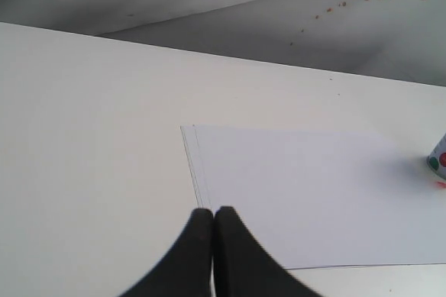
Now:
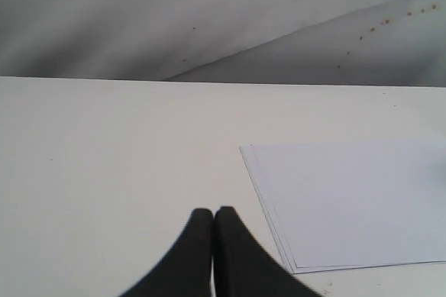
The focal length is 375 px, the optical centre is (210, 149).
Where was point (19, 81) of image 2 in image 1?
out of view
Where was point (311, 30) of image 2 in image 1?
[269, 2]
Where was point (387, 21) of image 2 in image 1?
[344, 4]
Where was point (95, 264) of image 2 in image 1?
[2, 257]
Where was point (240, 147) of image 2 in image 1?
[181, 127]
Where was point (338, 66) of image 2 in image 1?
[291, 43]
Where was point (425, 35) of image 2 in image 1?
[378, 23]
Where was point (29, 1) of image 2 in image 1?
out of view
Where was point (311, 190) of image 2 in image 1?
[248, 182]
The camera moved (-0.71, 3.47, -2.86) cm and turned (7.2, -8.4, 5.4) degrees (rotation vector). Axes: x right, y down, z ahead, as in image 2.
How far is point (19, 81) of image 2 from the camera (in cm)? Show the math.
Match in image 1: out of view, so can't triangulate
Depth by eye ≈ 66.7 cm
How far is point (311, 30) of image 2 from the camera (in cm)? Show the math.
Match in image 1: (269, 2)
Lens distortion: small
Corrected for the turn = (269, 2) rotated by (-7.2, 8.4, -5.4) degrees = (311, 43)
Shift in y = 43 − 30 = 13 px
Pixels from centre = 43 − 149 = -106 px
Depth = (focal length × move down − pixels from centre × move ahead) ÷ shift = (375 × 3.47 − (-106) × (-2.86)) ÷ 13 = (1301.25 − 303.16) ÷ 13 = 998.09 ÷ 13 = 76.8 cm
